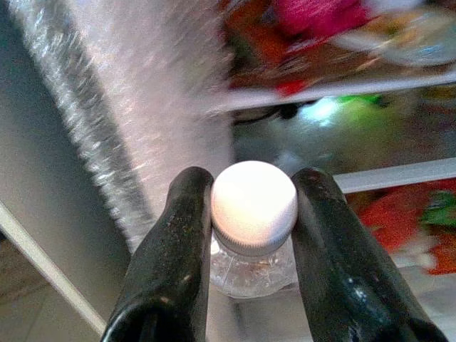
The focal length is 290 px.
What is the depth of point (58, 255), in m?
0.35
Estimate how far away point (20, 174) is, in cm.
30.5
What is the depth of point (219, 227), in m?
0.08
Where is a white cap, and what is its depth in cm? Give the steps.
Pixel: (254, 201)
Edges: (254, 161), (254, 255)
Size in pixels = 255 - 161 = 94 px
True size: about 2.8 cm
Depth = focal length * true size / size in pixels = 290 * 2.8 / 94 = 8.6 cm
